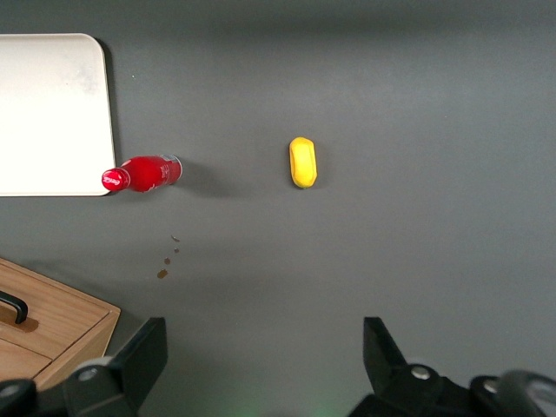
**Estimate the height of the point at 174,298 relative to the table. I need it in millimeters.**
The point at 174,298 is 0 millimeters above the table.

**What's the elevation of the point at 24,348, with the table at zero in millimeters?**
The point at 24,348 is 166 millimeters above the table.

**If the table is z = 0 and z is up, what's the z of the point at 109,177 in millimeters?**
Measured up from the table, the point at 109,177 is at 182 millimeters.

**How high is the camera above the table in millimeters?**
The lens's height over the table is 584 millimeters.

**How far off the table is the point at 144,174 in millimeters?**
The point at 144,174 is 132 millimeters above the table.

